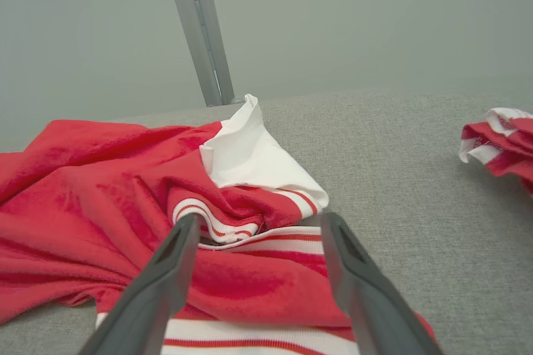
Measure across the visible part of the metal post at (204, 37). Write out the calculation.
Physical size ≈ 7.5 cm
Edges: (186, 42), (221, 34)
Size in pixels = √((221 − 186)² + (42 − 34)²) = 36 px
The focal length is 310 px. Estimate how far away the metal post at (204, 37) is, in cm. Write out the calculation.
Distance = focal length × physical size ÷ size in pixels = 310 × 7.5 ÷ 36 = 64.6 cm
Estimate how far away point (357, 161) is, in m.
0.241
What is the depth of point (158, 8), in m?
0.613
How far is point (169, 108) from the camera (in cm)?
75.0
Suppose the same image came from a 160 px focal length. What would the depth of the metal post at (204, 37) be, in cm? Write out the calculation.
Distance = focal length × physical size ÷ size in pixels = 160 × 7.5 ÷ 36 = 33.3 cm
